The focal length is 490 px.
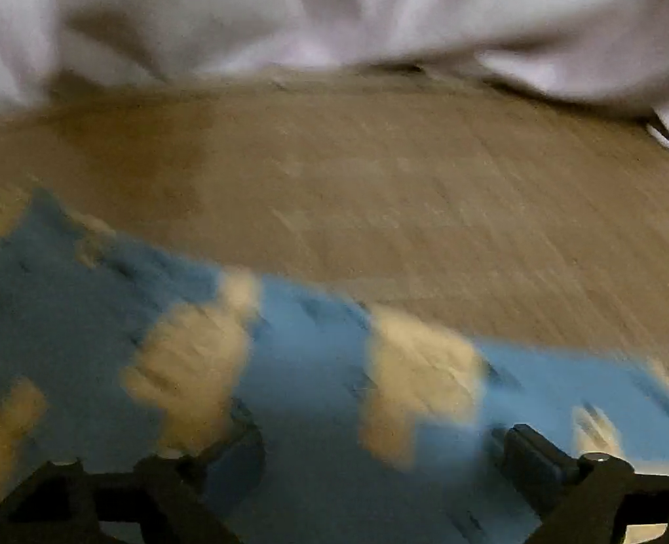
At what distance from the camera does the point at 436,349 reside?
188mm

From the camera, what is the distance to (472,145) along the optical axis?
1.225ft

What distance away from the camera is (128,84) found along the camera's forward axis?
462mm

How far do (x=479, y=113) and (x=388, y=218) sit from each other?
0.216 metres

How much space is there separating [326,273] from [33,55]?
44.1 cm

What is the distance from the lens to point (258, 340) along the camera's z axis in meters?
0.193

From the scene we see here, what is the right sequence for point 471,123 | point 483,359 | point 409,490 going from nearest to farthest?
point 409,490 → point 483,359 → point 471,123

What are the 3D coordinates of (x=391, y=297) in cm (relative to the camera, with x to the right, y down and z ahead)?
(2.7, 1.2, 22.9)

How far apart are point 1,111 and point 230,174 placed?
1.180 feet

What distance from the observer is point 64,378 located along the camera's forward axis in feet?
0.574

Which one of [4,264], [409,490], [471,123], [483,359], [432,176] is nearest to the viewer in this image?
[409,490]

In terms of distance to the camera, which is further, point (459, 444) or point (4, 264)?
point (4, 264)

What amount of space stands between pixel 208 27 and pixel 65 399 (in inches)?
15.72

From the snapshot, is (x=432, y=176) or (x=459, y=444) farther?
(x=432, y=176)

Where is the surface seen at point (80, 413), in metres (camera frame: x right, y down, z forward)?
(-0.098, 0.051, 0.164)

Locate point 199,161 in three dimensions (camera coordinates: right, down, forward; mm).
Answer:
(-97, -80, 337)

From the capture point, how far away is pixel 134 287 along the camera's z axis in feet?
0.714

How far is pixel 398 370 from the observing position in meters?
0.181

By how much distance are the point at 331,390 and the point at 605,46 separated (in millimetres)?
431

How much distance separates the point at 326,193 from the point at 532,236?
128mm

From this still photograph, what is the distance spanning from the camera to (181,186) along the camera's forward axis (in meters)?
0.308

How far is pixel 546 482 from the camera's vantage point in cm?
9.9

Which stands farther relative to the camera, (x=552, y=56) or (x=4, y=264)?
(x=552, y=56)
